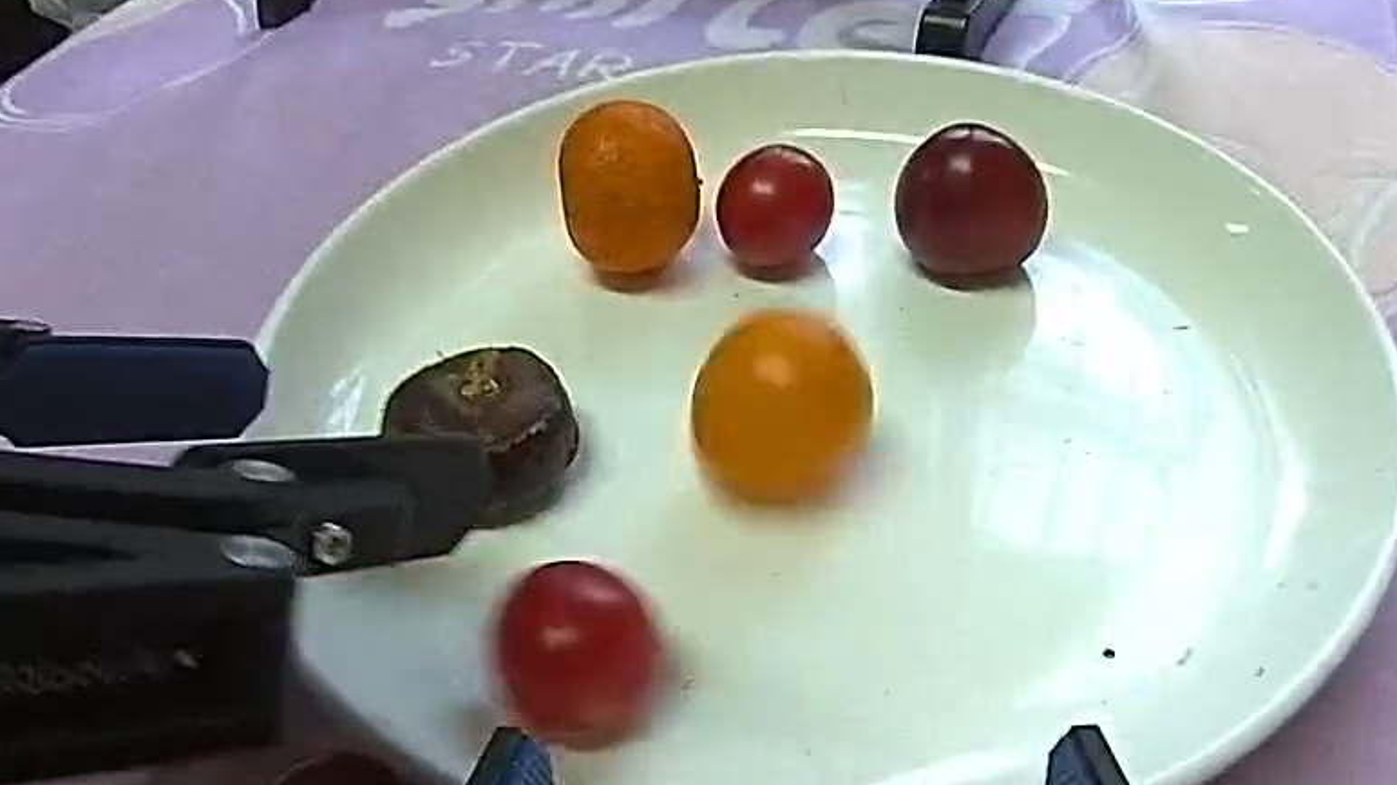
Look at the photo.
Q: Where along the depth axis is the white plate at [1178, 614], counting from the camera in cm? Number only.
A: 20
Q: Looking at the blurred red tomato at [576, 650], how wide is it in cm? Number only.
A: 3
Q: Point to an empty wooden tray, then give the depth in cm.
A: empty wooden tray not found
